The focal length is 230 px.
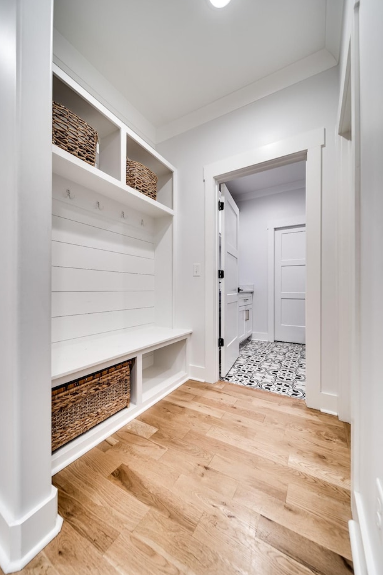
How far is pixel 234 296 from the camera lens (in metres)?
2.53

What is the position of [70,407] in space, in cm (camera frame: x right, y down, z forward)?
(-63, 63, 119)

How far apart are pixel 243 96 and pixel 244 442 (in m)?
2.55

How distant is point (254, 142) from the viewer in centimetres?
192

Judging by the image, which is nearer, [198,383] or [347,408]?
[347,408]

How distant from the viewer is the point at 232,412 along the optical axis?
160cm

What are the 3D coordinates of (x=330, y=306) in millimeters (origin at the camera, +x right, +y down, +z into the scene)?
(966, 134, 1619)

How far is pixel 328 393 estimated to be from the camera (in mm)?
1620

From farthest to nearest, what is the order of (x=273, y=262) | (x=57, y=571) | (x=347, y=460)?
(x=273, y=262) → (x=347, y=460) → (x=57, y=571)

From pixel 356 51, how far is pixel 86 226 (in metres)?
1.70

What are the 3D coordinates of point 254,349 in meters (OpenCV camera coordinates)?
(0.92, 0.90, 3.37)

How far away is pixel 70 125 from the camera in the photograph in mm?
1382

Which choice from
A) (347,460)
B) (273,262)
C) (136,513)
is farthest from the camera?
(273,262)

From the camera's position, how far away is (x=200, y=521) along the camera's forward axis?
85cm

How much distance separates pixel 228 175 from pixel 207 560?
2.30 meters

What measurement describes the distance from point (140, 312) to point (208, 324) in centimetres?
67

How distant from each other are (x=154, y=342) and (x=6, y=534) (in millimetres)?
1079

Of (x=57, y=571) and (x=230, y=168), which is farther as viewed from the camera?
(x=230, y=168)

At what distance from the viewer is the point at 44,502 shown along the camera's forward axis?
0.77 metres

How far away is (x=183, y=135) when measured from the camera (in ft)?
7.48

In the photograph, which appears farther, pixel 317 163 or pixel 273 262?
pixel 273 262

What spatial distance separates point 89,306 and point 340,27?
2.44m

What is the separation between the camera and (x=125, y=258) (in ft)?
6.75
